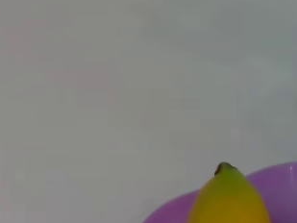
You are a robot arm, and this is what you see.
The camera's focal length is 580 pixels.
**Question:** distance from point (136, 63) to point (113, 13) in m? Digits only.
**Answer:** 0.057

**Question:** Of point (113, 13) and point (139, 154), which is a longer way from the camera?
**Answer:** point (113, 13)

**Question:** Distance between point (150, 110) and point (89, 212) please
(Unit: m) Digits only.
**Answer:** 0.081

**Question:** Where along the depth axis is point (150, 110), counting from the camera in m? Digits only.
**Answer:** 0.363

